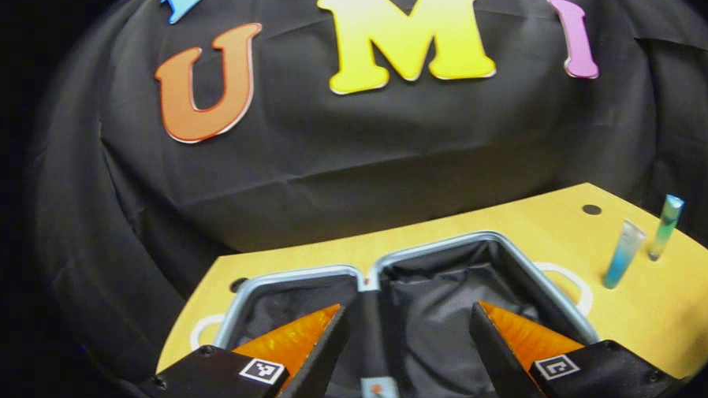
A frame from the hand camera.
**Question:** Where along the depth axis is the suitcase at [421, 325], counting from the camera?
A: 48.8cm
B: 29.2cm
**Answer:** B

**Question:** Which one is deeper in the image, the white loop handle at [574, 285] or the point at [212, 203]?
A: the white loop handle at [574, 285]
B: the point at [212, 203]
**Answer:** B

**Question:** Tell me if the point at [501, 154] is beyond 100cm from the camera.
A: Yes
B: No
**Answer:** B

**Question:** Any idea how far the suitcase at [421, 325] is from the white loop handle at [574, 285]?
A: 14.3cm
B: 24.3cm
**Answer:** B

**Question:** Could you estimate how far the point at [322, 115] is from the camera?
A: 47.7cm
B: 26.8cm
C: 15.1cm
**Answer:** A

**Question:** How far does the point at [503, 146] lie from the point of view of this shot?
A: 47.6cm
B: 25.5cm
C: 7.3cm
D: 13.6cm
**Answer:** A

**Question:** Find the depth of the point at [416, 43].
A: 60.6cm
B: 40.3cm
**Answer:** B

